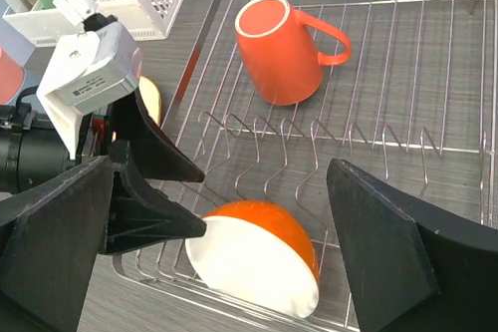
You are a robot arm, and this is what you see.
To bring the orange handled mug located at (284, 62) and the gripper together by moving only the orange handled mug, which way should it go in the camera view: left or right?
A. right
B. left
B.
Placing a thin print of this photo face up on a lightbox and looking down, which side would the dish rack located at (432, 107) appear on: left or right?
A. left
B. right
B.
